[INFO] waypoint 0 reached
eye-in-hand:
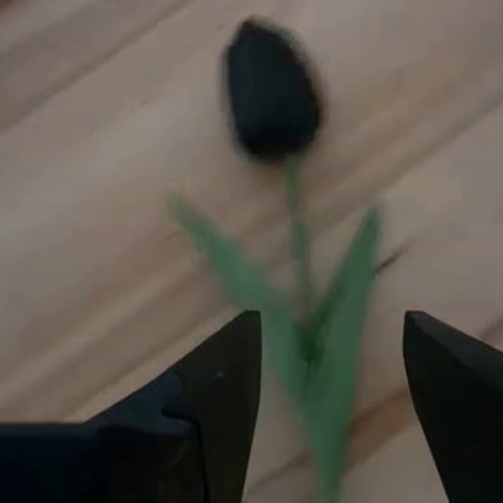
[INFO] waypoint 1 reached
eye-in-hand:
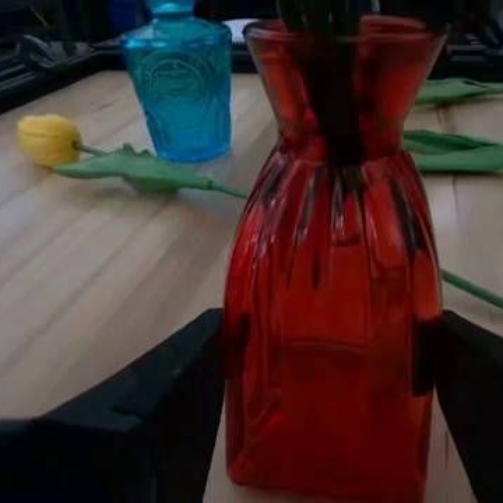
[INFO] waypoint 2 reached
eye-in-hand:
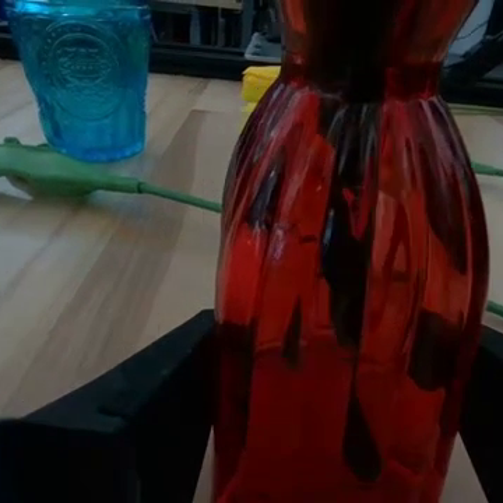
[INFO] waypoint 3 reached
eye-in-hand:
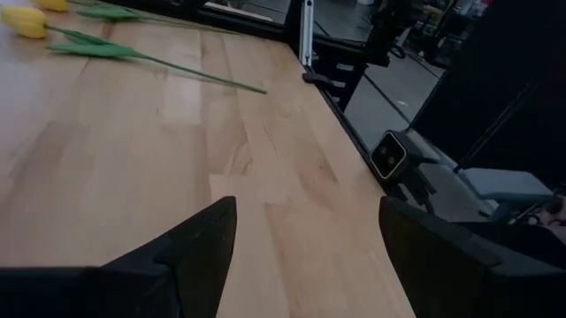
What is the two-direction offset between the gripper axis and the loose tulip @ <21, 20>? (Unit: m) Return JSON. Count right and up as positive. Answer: {"right_m": -0.322, "up_m": 0.097}
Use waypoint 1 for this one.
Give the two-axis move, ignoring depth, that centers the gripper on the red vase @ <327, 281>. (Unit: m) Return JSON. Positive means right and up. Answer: {"right_m": -0.003, "up_m": 0.018}
